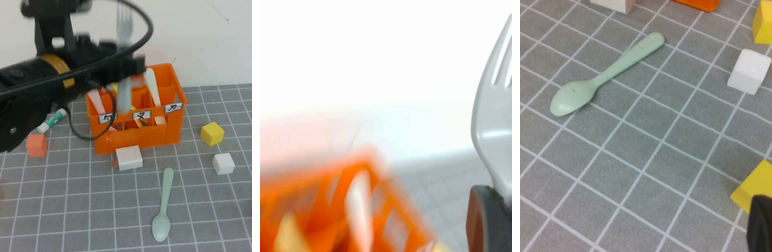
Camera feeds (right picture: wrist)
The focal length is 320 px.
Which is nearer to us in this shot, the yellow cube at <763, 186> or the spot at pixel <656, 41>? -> The yellow cube at <763, 186>
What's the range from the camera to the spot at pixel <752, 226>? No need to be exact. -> 0.11m
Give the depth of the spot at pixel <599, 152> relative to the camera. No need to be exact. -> 0.31m
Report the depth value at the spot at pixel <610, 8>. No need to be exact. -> 0.41m
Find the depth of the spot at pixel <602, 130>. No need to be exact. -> 0.33m
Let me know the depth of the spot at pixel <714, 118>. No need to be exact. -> 0.33m
